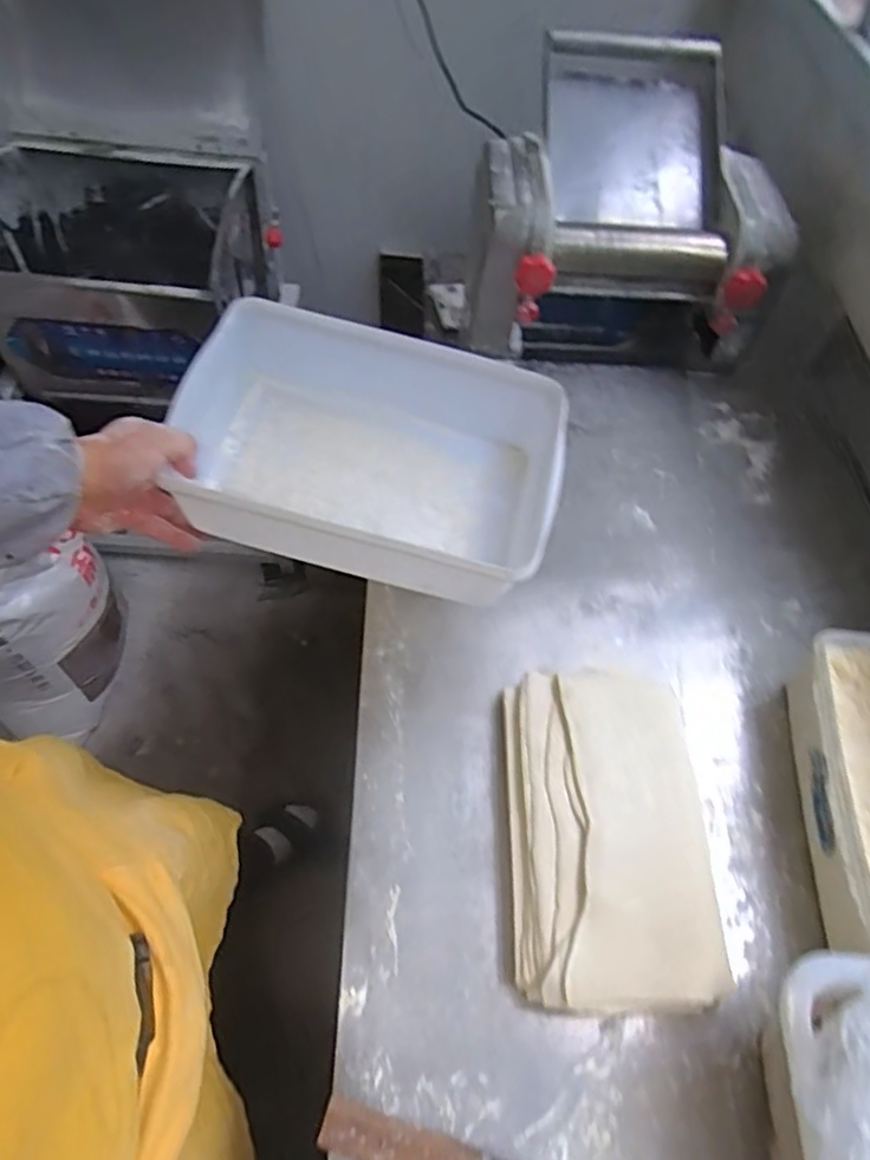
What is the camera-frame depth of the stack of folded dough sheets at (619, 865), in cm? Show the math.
Opposite edges: (610, 672), (625, 1014)
True size parallel to the image plane ≈ 28.7 cm
Size in pixels = √((625 - 610)² + (1014 - 672)²) = 342 px
Focal length ≈ 690 px
Depth = focal length · true size / size in pixels = 690 · 28.7 / 342 = 57.9 cm
